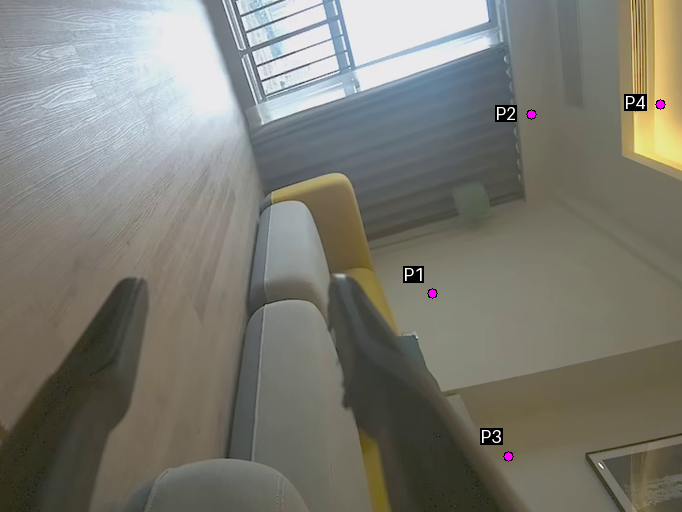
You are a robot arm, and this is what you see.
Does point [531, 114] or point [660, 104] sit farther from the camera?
point [531, 114]
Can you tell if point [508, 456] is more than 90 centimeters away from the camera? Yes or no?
yes
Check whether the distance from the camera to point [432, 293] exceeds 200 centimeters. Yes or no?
yes
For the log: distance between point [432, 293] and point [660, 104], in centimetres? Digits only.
158
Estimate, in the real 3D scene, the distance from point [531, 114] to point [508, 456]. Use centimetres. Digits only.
223
